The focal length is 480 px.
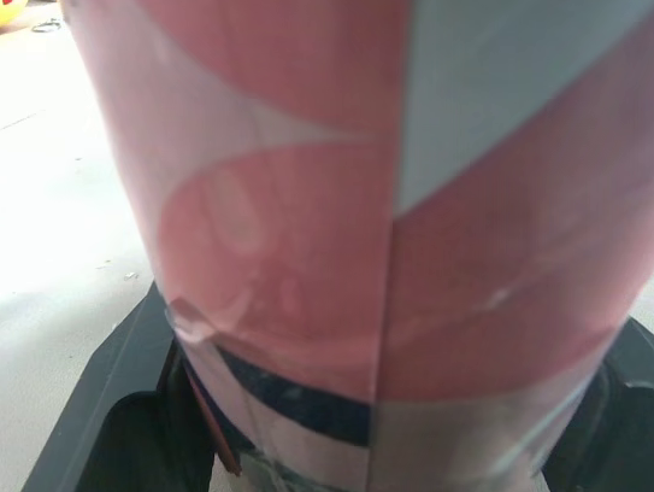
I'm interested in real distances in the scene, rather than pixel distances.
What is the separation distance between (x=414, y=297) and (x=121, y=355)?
0.042 m

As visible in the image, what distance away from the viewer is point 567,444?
67mm

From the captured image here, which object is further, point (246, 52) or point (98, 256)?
point (98, 256)

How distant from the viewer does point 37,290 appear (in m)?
0.117

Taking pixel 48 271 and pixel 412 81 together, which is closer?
pixel 412 81

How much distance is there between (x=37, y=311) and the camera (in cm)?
11.1

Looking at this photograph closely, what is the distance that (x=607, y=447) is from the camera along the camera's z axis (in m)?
0.065

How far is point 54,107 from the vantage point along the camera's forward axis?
209 millimetres

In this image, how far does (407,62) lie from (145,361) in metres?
0.050

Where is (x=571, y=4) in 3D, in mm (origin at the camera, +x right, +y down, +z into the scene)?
(20, -20, 38)

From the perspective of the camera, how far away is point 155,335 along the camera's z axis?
67 mm

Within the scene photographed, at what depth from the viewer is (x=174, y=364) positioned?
65 mm

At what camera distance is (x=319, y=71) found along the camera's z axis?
4.1 centimetres

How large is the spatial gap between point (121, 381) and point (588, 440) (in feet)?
0.208

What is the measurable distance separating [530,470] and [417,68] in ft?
0.185

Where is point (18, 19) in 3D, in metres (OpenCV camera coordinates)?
(-0.216, -0.159, 0.320)

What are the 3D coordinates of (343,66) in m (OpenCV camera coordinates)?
(0.001, -0.015, 0.040)

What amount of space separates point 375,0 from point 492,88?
1.2 cm

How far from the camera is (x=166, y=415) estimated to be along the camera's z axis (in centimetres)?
6.3

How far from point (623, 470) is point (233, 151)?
6.5 cm

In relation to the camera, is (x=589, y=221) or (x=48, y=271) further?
(x=48, y=271)
